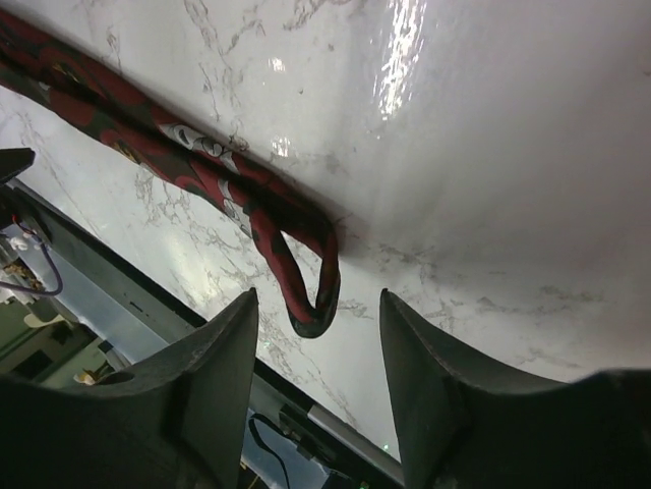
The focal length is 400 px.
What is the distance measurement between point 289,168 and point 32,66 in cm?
19.2

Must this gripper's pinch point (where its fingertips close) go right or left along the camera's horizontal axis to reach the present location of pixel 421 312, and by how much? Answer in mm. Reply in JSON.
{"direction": "right", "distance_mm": 45}

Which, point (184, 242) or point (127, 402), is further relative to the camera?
point (184, 242)

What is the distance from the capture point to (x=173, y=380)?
0.070 m

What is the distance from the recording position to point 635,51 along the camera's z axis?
0.079 meters

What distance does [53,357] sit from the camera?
4.864 meters

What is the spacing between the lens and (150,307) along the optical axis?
45.8 centimetres

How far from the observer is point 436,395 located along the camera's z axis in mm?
73

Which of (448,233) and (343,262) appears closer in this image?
(448,233)

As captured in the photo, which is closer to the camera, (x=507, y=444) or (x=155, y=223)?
(x=507, y=444)

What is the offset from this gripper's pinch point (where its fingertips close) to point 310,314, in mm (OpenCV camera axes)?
(-3, 8, 15)

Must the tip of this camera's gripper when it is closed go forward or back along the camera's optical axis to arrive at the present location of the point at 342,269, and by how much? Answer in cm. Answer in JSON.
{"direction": "forward", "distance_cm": 4.0}

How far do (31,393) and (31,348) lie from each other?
605.8 centimetres

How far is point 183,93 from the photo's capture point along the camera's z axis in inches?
6.95

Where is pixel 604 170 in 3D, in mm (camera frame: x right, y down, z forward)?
(69, -18, 96)

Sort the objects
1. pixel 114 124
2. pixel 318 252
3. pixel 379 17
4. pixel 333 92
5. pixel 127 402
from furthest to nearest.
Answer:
pixel 114 124
pixel 318 252
pixel 333 92
pixel 379 17
pixel 127 402

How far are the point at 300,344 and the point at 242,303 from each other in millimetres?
155

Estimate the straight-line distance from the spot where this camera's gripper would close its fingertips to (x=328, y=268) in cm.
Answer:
2.1

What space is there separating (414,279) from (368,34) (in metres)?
0.093

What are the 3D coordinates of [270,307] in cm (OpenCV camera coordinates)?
(-3.6, 4.1, 26.6)

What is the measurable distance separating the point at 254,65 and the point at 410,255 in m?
0.091

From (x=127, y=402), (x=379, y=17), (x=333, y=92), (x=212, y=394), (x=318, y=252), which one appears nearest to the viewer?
(x=127, y=402)

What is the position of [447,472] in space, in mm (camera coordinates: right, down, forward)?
(22, 40, 70)

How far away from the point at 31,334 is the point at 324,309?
596.4 cm

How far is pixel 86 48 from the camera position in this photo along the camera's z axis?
0.201 m

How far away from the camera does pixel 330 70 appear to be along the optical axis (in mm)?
125

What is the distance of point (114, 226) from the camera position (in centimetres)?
36.4
